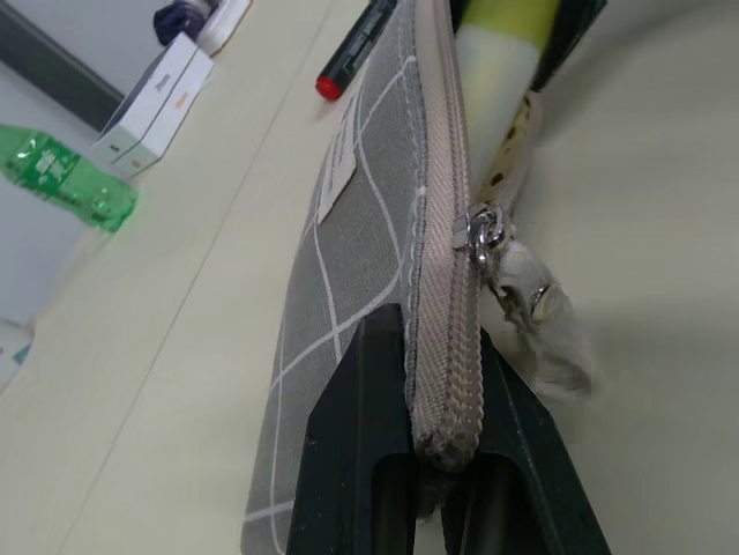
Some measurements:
(1) whether the surface at <413, 180> is farther from the viewer than the surface at <284, 109>
Solution: Nope.
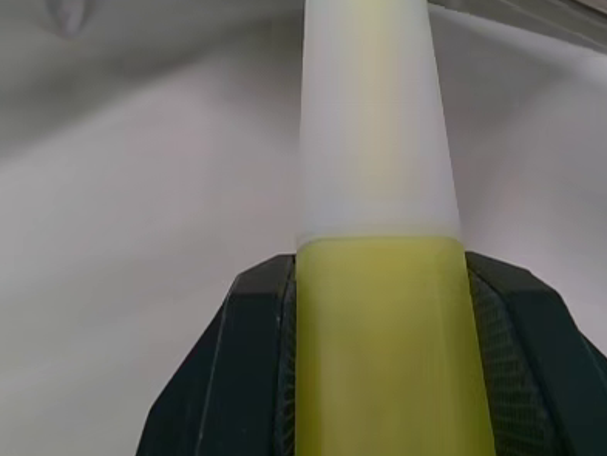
(2) whether the surface at <184, 387> is farther from the viewer than the surface at <374, 81>
Solution: Nope.
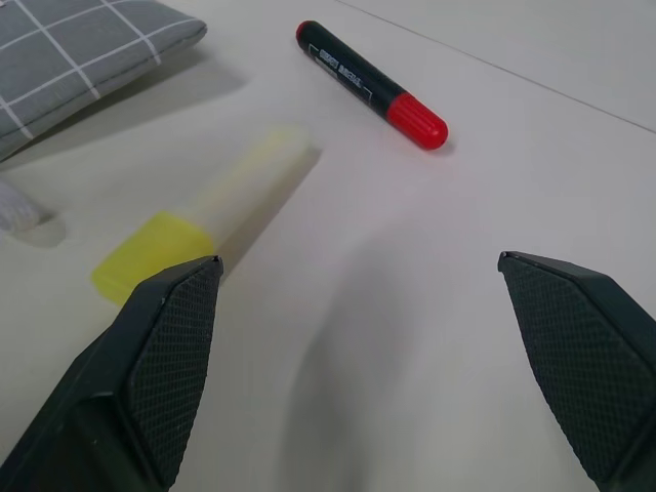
(3) whether the surface at <527, 85> is farther from the viewer than the surface at <280, 358>
Solution: Yep.
